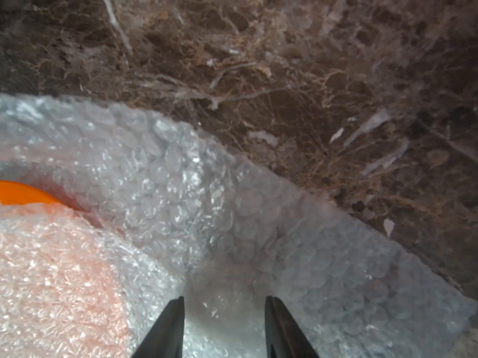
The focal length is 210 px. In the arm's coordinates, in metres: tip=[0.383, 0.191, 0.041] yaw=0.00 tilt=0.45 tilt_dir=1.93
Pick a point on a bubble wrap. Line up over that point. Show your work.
Bubble wrap: at (229, 238)
Going straight down, the gripper lands at: (229, 284)
Offset right in the picture ~ 0.000 m
Offset up in the picture ~ 0.025 m
Picture right, in the arm's axes = (cos(yaw), sin(yaw)) = (cos(0.00), sin(0.00)) = (1.000, 0.000)
Picture up, in the arm's axes = (-sin(yaw), cos(yaw)) = (0.000, 1.000)
Move = offset right * picture right + offset up * picture up = 0.000 * (1.000, 0.000) + 0.025 * (0.000, 1.000) = (0.000, 0.025) m
Target = tip + move = (0.383, 0.191) + (0.000, 0.025) = (0.383, 0.216) m
Distance to move = sqrt(0.000**2 + 0.025**2) = 0.025 m
Lined up already (within 0.02 m)? 0.025 >= 0.02, so no
